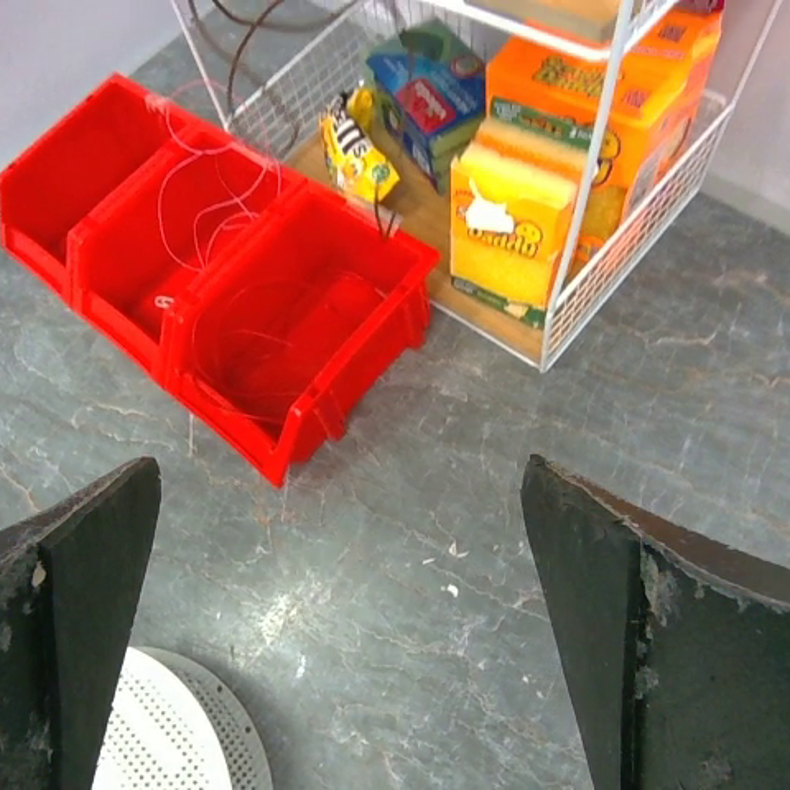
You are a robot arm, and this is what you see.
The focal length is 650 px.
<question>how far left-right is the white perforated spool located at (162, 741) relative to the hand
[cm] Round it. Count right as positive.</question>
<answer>-9</answer>
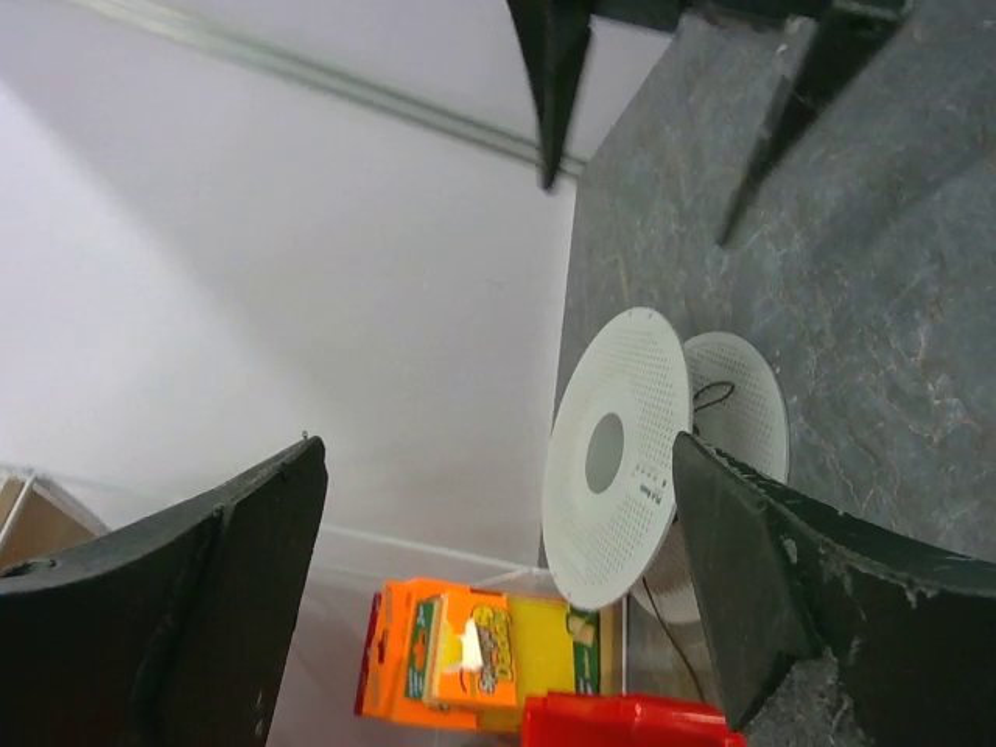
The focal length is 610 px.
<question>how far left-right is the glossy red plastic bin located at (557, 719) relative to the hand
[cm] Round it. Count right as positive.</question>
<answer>3</answer>
